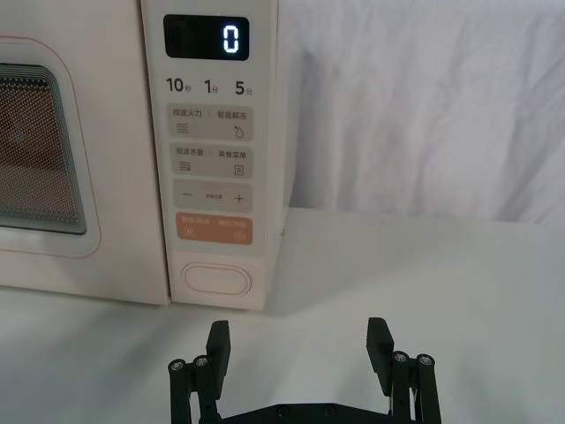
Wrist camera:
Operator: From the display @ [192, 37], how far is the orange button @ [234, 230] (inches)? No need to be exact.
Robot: 5 inches
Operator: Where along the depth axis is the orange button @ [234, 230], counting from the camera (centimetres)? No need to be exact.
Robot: 26 centimetres
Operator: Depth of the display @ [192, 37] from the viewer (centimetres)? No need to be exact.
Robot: 21 centimetres
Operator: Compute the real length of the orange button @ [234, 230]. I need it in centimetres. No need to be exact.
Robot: 6 centimetres
